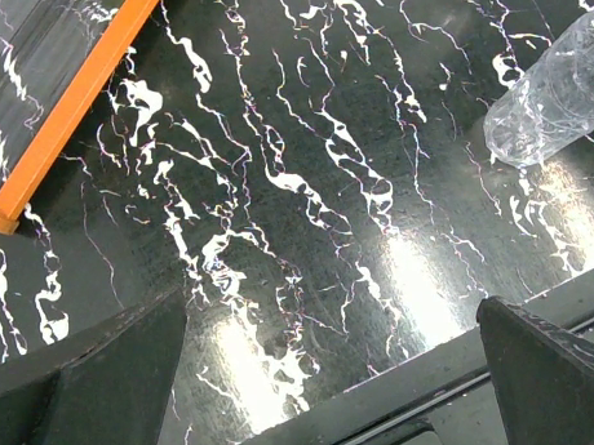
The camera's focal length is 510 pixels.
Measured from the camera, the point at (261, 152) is 42.9 centimeters away.
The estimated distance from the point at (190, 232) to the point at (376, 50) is 22.3 centimeters.
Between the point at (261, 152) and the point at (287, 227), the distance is 6.7 centimeters.
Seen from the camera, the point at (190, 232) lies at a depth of 42.1 centimeters.
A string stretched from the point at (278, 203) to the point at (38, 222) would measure 19.6 centimeters.
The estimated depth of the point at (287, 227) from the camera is 41.9 centimeters.
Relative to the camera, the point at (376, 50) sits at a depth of 43.8 centimeters.
